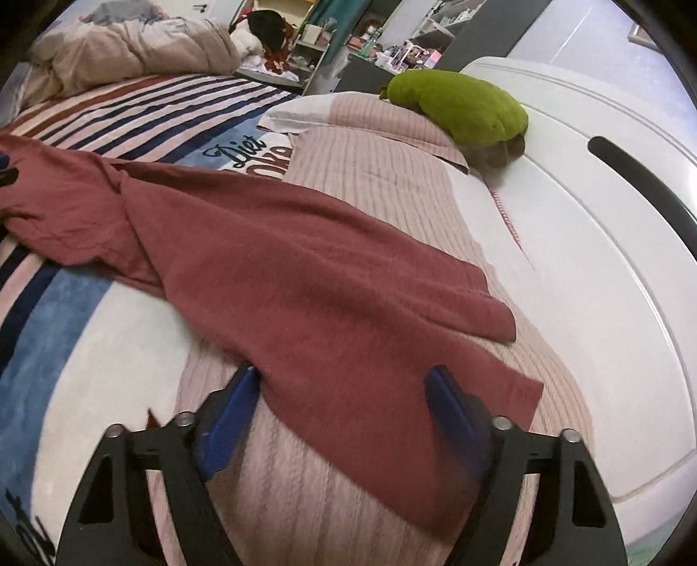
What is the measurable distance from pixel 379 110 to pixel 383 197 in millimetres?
330

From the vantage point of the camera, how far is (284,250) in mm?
155

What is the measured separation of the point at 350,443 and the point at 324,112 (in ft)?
1.93

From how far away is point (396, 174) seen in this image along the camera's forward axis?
0.34 meters

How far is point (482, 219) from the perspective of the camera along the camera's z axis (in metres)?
0.38

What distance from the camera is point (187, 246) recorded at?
0.17 m

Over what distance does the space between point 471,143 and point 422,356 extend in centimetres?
52.5

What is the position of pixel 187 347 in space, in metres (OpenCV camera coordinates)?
(-0.112, 0.036, 0.169)

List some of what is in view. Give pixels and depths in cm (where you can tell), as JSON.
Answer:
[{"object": "pant legs", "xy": [314, 279], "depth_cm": 14.8}, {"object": "white headboard", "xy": [588, 261]}, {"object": "green plush", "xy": [458, 105], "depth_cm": 40.3}, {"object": "pink ribbed pillow", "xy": [384, 174], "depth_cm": 32.9}]

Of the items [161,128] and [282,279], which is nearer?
[282,279]

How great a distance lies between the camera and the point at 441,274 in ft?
0.70

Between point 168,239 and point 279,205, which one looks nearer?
point 168,239

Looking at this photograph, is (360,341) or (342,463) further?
(360,341)

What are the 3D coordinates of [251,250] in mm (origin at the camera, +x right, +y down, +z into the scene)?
(-57, -29, 159)

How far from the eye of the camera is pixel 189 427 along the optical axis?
6.8 centimetres

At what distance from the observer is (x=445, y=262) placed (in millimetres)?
229

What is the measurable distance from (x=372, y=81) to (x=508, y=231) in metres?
0.99

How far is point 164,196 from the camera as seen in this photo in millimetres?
193
